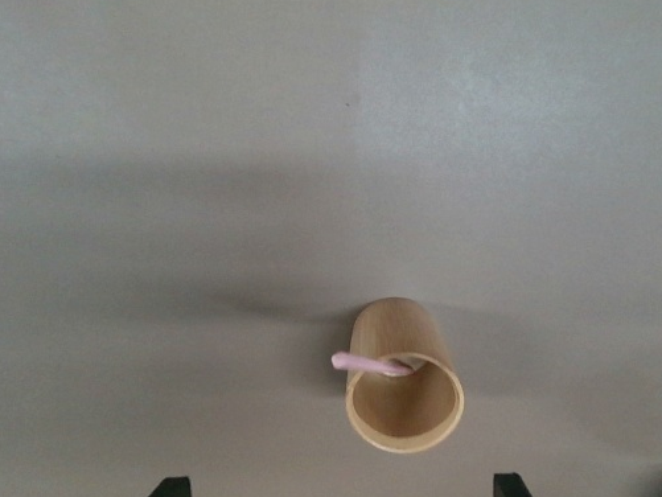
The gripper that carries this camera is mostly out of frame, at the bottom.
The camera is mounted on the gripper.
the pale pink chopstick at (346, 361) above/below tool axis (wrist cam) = Up by 1.2 cm.
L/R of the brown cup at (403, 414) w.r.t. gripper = Right.
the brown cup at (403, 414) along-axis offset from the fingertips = 23.9 cm.
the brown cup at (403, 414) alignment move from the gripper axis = Right by 3.3 cm, down by 6.4 cm.
